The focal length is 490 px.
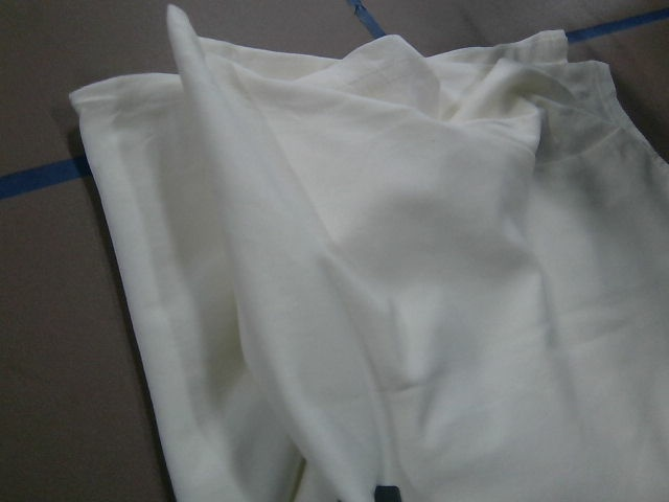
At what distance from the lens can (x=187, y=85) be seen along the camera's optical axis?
0.20 m

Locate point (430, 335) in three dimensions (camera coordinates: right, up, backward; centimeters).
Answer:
(3.9, -3.3, -20.0)

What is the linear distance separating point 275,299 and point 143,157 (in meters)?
0.09

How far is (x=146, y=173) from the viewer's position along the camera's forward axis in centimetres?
20.3

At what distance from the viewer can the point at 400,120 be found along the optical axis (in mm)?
243

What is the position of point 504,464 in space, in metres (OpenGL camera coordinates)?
(0.066, -0.082, -0.188)

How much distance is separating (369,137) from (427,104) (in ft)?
0.18

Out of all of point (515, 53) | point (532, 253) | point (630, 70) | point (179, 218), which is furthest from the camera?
point (630, 70)

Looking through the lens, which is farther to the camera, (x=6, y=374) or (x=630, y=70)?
(x=630, y=70)

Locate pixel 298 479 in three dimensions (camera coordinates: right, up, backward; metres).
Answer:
(-0.013, -0.081, -0.174)

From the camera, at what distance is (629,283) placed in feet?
0.86

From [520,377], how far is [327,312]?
9.5cm

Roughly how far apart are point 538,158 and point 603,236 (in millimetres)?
58

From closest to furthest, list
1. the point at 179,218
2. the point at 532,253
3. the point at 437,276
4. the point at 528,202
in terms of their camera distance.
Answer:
the point at 179,218 → the point at 437,276 → the point at 532,253 → the point at 528,202

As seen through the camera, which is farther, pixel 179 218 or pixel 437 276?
pixel 437 276

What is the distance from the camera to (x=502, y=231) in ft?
0.77

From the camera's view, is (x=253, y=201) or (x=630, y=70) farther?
(x=630, y=70)

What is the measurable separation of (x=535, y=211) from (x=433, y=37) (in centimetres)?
13.4

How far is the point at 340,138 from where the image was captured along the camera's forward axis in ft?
0.77

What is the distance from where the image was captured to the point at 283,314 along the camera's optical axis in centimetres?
17.0

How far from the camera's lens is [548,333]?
22.6 centimetres

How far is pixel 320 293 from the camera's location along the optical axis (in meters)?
0.18

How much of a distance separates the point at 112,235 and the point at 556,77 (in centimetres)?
29.0
